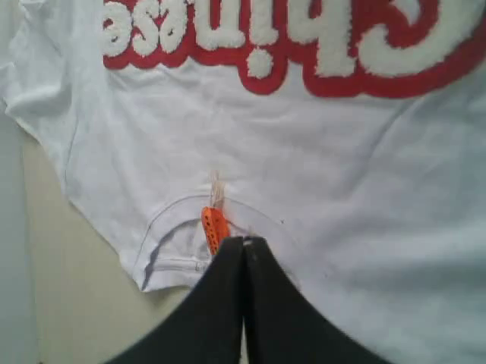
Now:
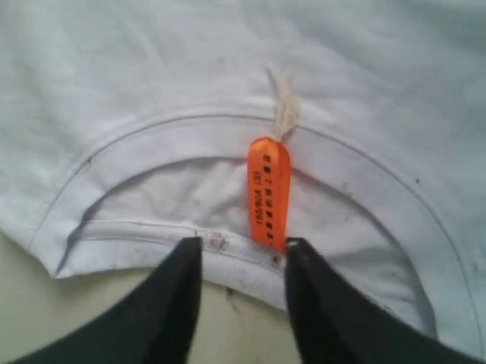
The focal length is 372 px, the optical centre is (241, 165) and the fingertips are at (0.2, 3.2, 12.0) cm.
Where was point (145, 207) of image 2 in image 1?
[175, 250]
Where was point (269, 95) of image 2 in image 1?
[209, 182]
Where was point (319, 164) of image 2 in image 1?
[237, 217]
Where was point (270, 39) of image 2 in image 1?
[206, 155]
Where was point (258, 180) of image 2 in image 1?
[207, 230]
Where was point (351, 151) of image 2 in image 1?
[249, 208]
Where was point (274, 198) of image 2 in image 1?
[215, 239]
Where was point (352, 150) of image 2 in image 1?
[249, 207]
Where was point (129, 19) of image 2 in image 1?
[155, 153]
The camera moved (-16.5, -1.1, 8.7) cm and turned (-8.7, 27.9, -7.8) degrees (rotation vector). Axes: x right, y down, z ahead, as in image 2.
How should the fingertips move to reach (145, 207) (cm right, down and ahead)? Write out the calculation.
Match in image 1: (175, 250)
Lens distortion: small
Without the rotation = (175, 250) rotated by (8.7, -27.9, 7.8) degrees = (-55, 179)
Shift in x = -55 - 145 = -200 px
Pixels from centre = -55 - 241 = -296 px
Depth = (focal length * move right - pixels from centre * move ahead) / shift = (372 * (-16.5) - (-296) * 8.7) / (-200) = (-6138 - (-2575.2)) / (-200) = -3562.8 / (-200) = 17.8 cm
Right of the camera = (x - centre x) * depth / focal length = (145 - 241) * 17.8 / 372 = -4.6 cm
Down from the camera = (y - centre y) * depth / focal length = (207 - 165) * 17.8 / 372 = 2.0 cm
Offset = (right, down, depth) - fingertips = (-4.6, 2.0, 17.8) - (0.2, 3.2, 12.0) = (-4.8, -1.2, 5.8) cm
Would the fingertips close on that exact spot? no
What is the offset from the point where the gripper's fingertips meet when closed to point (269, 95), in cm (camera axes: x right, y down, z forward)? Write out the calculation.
Match in image 1: (209, 182)
Lens distortion: small
Without the rotation = (209, 182) rotated by (8.7, -27.9, 7.8) degrees = (2, 103)
Shift in x = 2 - 269 = -267 px
Pixels from centre = 2 - 241 = -239 px
Depth = (focal length * move right - pixels from centre * move ahead) / shift = (372 * (-16.5) - (-239) * 8.7) / (-267) = (-6138 - (-2079.3)) / (-267) = -4058.7 / (-267) = 15.2 cm
Right of the camera = (x - centre x) * depth / focal length = (269 - 241) * 15.2 / 372 = 1.1 cm
Down from the camera = (y - centre y) * depth / focal length = (95 - 165) * 15.2 / 372 = -2.9 cm
Offset = (right, down, depth) - fingertips = (1.1, -2.9, 15.2) - (0.2, 3.2, 12.0) = (0.9, -6.1, 3.2) cm
Would the fingertips close on that exact spot? no
